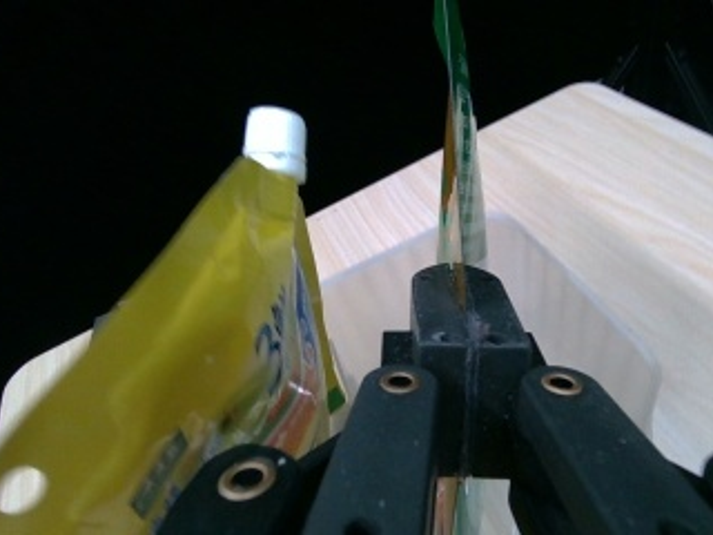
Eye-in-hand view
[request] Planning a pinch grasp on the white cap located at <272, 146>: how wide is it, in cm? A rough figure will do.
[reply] 2 cm
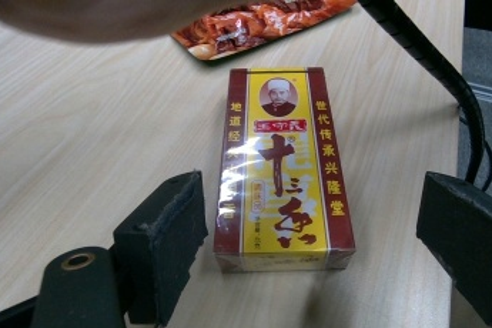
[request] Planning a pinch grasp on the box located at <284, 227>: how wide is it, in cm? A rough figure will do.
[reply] 6 cm
